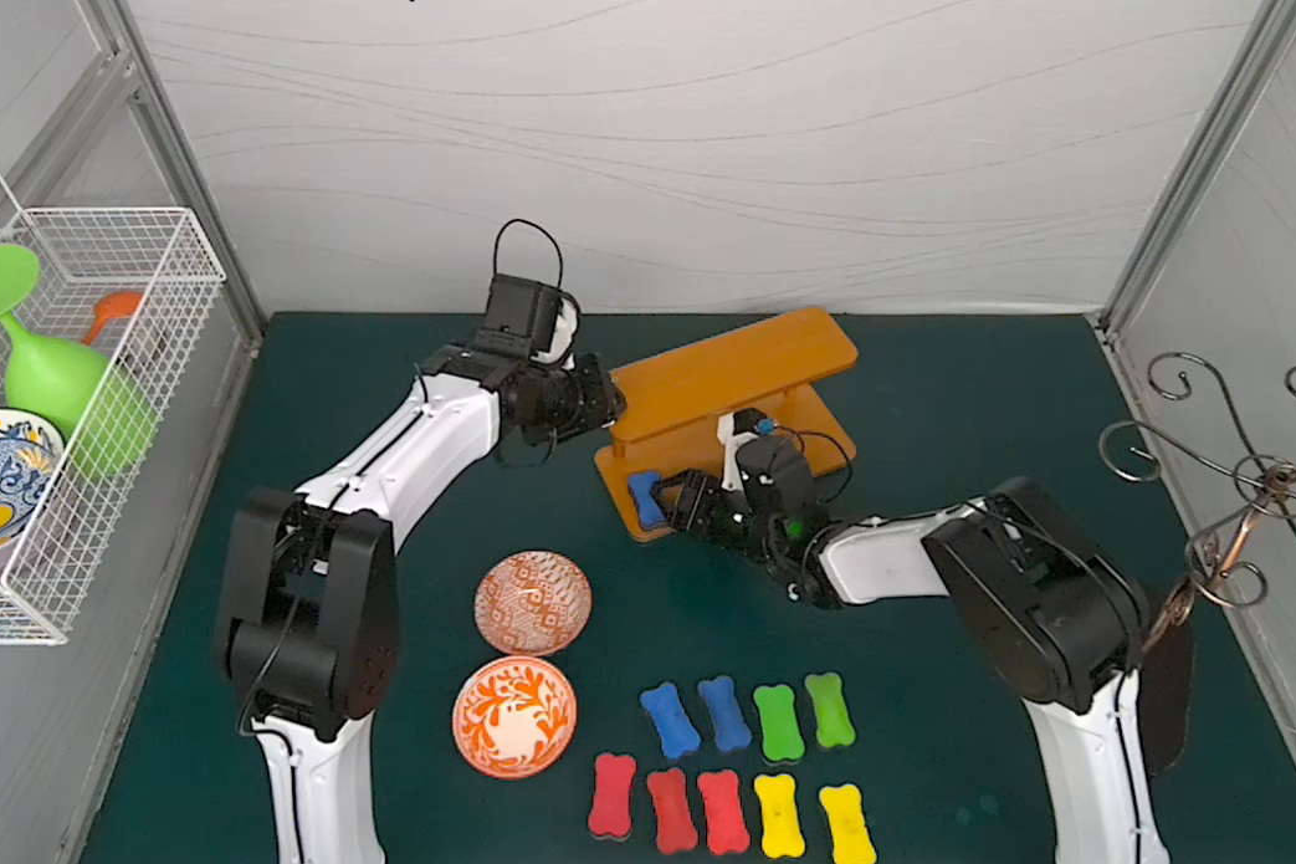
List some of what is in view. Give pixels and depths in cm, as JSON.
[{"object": "pink eraser", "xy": [611, 813], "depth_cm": 82.2}, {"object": "orange floral pattern bowl", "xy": [515, 717], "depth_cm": 87.9}, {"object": "metal scroll hook stand", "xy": [1133, 450], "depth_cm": 69.0}, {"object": "orange utensil in basket", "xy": [107, 307], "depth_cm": 78.8}, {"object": "orange geometric pattern bowl", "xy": [529, 602], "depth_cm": 95.9}, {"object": "green plastic wine glass", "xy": [72, 395], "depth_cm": 64.2}]
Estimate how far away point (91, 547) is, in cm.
62.9
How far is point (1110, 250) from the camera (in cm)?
118.9
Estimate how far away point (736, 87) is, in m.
1.01
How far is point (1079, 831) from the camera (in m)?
0.64
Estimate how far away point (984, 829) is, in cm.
84.1
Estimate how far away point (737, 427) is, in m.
0.97
